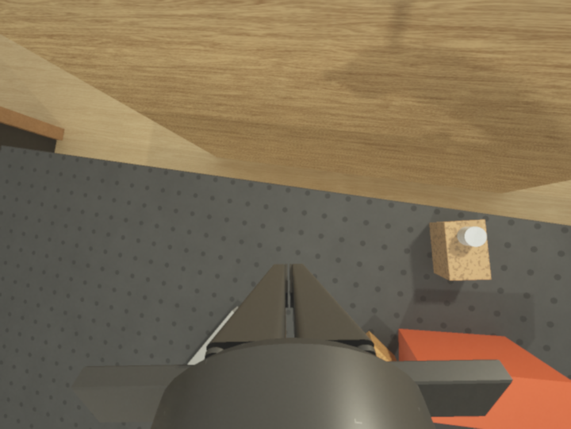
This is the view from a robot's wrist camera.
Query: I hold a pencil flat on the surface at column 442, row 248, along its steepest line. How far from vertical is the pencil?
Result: 1°
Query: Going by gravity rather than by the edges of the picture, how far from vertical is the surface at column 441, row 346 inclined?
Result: 0°
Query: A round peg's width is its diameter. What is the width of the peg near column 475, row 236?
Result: 22 mm
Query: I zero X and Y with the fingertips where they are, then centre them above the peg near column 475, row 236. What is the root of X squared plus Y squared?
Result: 174 mm
